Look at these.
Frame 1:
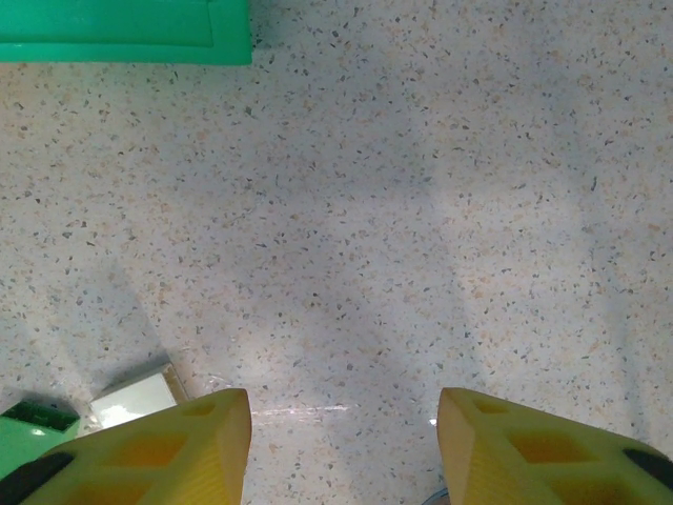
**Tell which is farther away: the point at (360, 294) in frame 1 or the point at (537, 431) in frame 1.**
point at (360, 294) in frame 1

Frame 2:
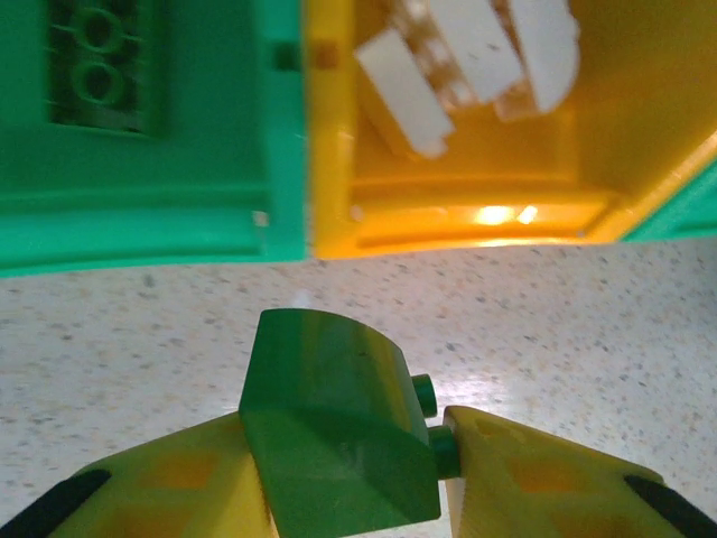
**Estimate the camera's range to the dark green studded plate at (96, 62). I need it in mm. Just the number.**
141

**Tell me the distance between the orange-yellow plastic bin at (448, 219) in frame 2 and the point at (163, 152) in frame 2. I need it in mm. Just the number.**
110

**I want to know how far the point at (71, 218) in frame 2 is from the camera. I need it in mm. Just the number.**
141

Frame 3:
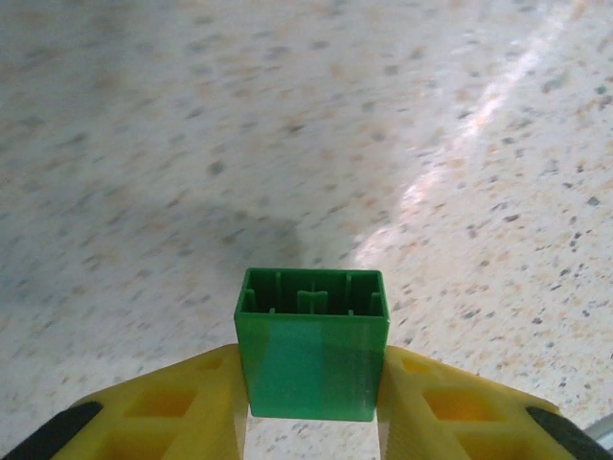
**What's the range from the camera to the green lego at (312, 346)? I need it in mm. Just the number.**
83

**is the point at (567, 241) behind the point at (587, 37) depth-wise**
yes

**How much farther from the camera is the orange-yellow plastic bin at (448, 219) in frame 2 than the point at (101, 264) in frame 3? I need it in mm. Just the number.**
27

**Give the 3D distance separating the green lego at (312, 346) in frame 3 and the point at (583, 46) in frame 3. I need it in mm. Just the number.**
93

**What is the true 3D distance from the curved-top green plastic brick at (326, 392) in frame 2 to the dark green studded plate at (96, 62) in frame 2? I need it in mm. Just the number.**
136

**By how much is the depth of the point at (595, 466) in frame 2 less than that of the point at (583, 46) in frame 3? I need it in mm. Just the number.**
22

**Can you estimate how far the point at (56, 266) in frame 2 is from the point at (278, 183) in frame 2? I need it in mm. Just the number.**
81

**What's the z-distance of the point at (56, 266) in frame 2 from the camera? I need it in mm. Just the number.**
138

